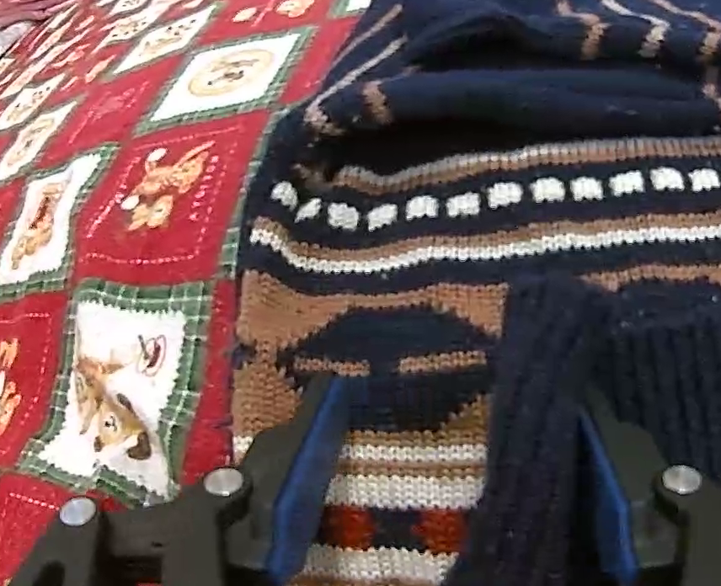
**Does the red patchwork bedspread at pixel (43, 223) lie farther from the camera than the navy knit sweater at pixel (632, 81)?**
yes

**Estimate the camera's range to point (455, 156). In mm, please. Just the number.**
157

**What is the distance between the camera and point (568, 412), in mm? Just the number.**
92

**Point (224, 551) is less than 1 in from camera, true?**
no

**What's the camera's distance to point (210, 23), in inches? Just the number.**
13.3

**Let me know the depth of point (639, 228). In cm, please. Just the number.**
12.5

